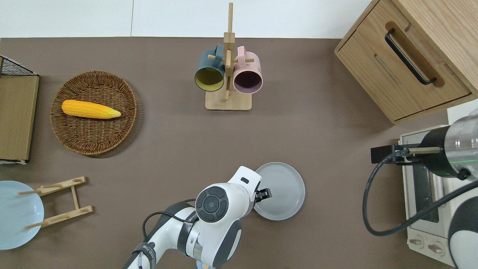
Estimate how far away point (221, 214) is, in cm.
50.0
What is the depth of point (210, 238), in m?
0.516
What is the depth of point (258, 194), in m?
0.735
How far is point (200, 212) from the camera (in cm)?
50.9
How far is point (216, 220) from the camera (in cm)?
49.9
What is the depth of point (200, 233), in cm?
52.4
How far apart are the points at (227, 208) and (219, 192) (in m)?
0.036
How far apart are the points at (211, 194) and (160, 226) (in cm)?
13.9
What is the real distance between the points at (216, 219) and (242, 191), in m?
0.125
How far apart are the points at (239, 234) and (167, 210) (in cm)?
16.6
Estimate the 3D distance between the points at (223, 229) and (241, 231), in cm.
6.8
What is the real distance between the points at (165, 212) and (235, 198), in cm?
16.6
